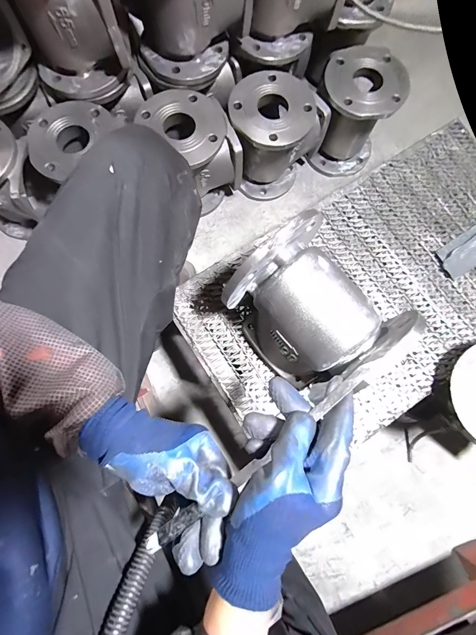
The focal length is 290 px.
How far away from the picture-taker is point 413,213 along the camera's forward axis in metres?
0.56

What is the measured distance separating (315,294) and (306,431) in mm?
171

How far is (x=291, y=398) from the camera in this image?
0.916 ft

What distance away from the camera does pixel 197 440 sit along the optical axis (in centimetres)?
27.7

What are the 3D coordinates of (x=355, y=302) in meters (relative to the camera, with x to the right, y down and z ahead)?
(0.143, -0.018, 0.357)

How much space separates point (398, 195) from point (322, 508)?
1.861ft

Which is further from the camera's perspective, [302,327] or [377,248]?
[377,248]

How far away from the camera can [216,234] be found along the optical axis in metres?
0.76

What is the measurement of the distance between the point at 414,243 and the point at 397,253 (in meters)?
0.04

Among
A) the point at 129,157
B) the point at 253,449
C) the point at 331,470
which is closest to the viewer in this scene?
the point at 331,470

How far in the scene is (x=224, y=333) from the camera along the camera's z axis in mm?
510

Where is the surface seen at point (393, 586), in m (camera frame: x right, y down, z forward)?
(0.328, 0.567, 0.619)

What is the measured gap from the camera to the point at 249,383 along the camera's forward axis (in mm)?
495

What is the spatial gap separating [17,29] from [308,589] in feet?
3.33

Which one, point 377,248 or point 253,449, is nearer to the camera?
point 253,449

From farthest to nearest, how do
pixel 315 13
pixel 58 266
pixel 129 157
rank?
pixel 315 13, pixel 58 266, pixel 129 157

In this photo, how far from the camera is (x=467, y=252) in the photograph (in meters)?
0.53

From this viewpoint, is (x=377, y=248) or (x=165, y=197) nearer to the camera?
(x=165, y=197)

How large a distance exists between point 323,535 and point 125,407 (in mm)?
619

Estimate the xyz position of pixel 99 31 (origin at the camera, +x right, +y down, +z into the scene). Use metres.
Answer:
(-0.240, -0.497, 0.511)

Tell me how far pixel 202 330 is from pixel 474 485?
0.71 m

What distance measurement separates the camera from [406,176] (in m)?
0.57

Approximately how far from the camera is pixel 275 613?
22.0 centimetres
